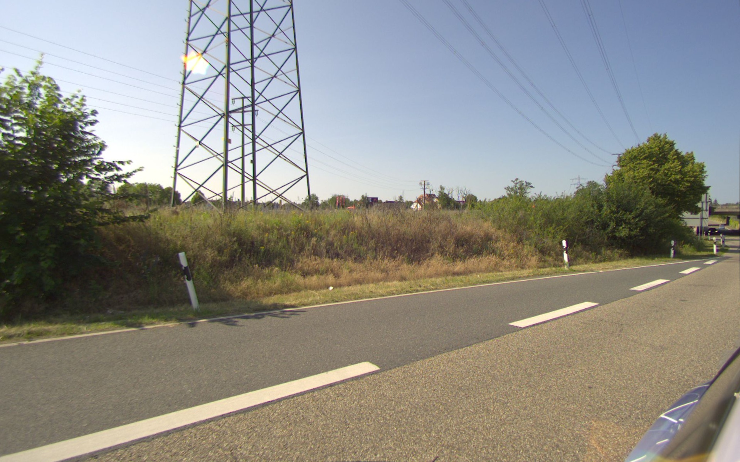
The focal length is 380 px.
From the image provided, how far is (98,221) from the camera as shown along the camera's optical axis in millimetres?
8940

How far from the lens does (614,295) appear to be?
8.82 m

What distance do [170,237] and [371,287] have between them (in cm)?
536

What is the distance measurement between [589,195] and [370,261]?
1765cm

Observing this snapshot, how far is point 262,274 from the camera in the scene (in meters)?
10.1

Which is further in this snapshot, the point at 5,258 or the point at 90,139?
the point at 90,139

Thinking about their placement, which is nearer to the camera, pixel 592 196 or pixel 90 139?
pixel 90 139

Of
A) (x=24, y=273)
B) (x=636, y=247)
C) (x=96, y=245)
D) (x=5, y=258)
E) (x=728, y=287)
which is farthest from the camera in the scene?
(x=636, y=247)

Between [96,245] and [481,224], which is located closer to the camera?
[96,245]

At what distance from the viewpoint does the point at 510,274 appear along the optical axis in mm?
12303

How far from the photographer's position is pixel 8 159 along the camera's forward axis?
6.85 m

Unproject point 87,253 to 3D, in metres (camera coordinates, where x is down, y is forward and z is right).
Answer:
(0.54, 7.98, -5.79)

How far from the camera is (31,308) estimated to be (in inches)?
268

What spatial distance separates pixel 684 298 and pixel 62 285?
42.8 feet

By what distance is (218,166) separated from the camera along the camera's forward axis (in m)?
21.0

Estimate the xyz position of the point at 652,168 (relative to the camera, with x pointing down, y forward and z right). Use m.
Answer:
(-4.02, 27.44, 20.59)

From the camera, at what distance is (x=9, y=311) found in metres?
6.66

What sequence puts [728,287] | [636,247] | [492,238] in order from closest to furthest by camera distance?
1. [728,287]
2. [492,238]
3. [636,247]

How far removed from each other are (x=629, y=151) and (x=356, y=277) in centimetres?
2942

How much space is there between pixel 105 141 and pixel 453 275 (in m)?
10.4

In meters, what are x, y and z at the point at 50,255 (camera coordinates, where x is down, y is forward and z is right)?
(0.48, 6.79, -5.58)

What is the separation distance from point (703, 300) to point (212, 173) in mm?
21142

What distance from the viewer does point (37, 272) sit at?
6.79m
